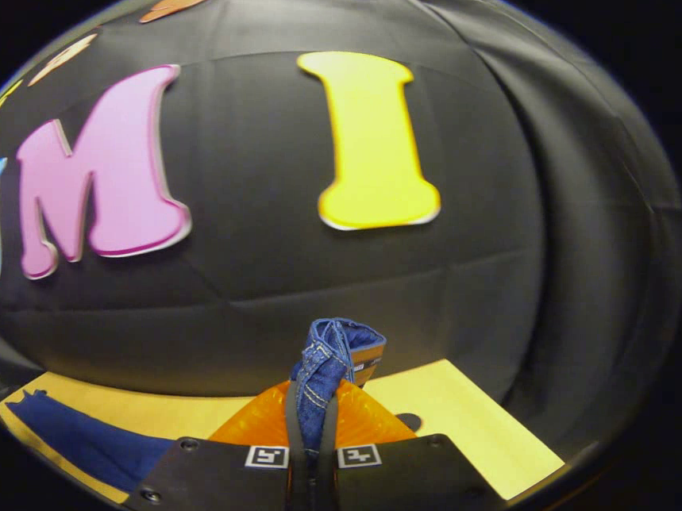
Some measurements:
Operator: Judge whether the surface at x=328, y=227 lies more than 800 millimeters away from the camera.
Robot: no
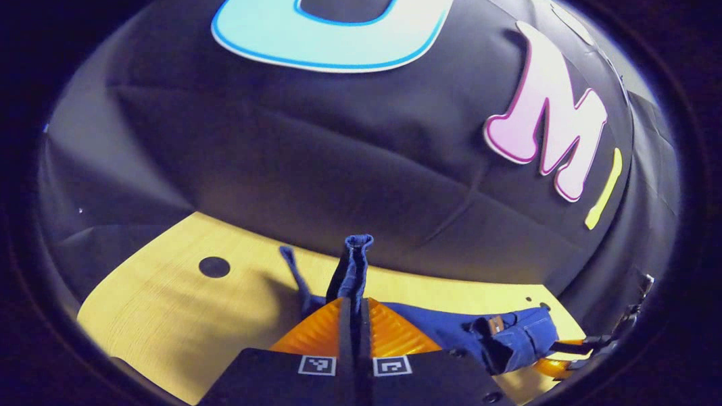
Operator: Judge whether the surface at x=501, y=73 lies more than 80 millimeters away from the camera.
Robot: yes
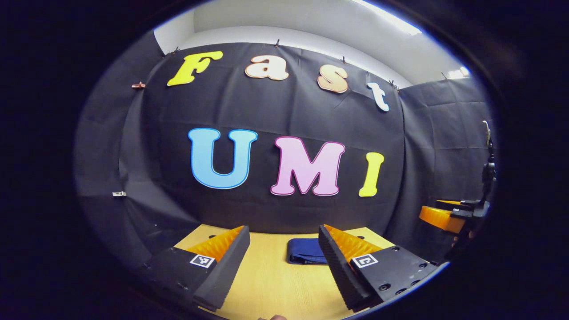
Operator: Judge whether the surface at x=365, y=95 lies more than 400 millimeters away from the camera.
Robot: yes
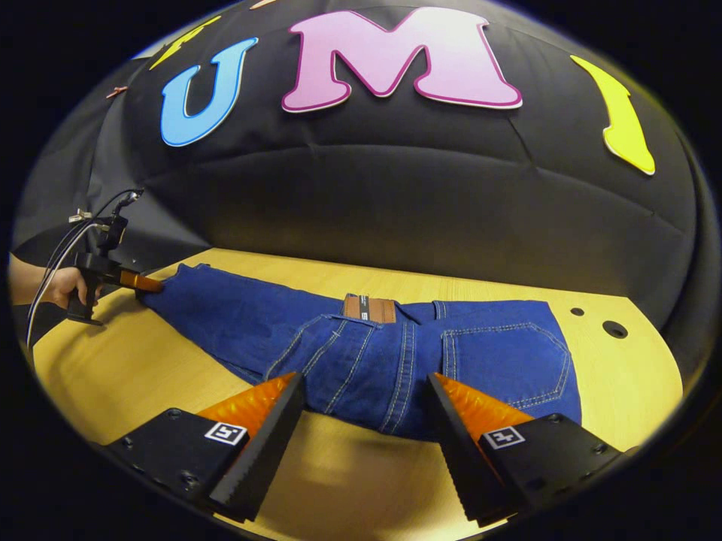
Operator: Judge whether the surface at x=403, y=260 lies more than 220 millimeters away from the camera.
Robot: yes
